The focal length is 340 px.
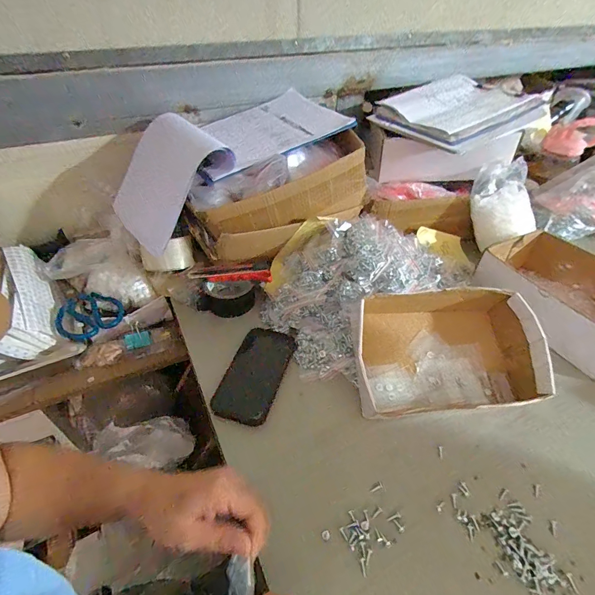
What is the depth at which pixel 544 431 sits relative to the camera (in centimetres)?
46.9

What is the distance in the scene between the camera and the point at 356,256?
595mm

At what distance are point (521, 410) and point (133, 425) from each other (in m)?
0.77

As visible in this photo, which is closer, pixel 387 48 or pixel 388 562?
pixel 388 562

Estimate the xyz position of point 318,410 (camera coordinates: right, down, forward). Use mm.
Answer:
(29, 161, 487)

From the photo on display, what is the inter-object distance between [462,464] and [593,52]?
1.55 metres

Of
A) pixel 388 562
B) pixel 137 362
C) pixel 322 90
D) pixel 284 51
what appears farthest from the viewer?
pixel 322 90

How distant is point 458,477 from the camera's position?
0.42 m

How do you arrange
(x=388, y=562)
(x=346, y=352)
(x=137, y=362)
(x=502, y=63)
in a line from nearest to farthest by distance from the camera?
(x=388, y=562), (x=346, y=352), (x=137, y=362), (x=502, y=63)

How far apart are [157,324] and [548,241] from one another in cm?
79.8

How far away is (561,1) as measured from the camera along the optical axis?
3.262 ft

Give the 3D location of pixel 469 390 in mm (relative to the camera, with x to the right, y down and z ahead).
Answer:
(251, 136, 501)

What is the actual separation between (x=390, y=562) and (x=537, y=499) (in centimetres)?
19.7

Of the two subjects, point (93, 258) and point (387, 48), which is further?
point (387, 48)

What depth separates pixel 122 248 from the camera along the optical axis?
2.318 ft

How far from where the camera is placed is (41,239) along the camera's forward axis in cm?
73.3

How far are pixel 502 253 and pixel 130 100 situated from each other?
0.81 m

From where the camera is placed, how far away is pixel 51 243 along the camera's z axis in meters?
0.75

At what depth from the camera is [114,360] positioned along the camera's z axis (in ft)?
2.08

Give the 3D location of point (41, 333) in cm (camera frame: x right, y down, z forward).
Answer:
(-43.0, 6.0, 57.7)

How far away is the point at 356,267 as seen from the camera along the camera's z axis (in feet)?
1.91

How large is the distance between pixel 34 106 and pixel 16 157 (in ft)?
0.35
